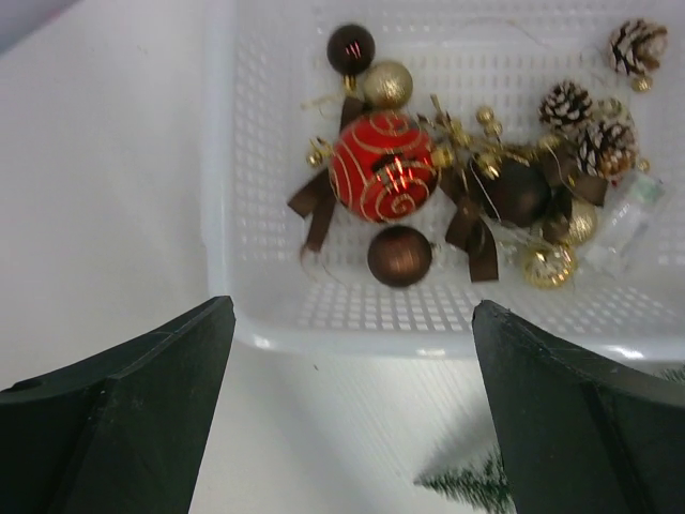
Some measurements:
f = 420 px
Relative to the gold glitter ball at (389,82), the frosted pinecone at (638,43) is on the right in the image.
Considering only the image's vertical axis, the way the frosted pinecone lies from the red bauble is up.
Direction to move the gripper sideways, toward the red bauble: right.
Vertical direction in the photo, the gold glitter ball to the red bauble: down.
